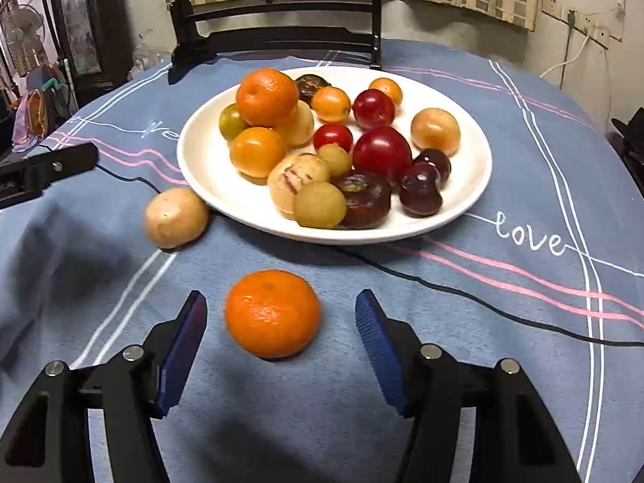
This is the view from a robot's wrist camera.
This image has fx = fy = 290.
Question: If pixels are streamed from the bottom row upward, does the beige round fruit @ column 176, row 218 arrive after the mandarin orange @ column 272, row 313?
Answer: yes

Question: Which way should the white plate @ column 465, row 178 slide to get farther from the centre of the photo, left or right?
Answer: right

